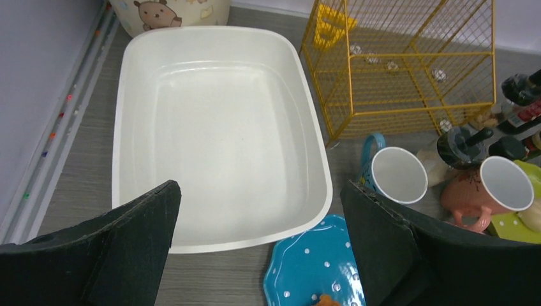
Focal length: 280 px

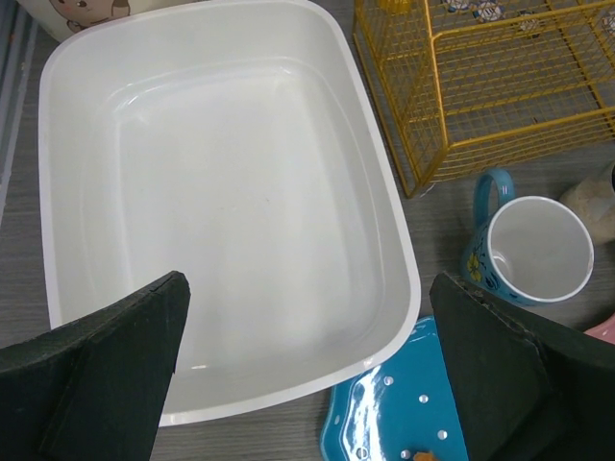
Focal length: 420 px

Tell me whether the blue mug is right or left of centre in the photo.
right
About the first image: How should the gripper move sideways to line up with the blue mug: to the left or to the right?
right
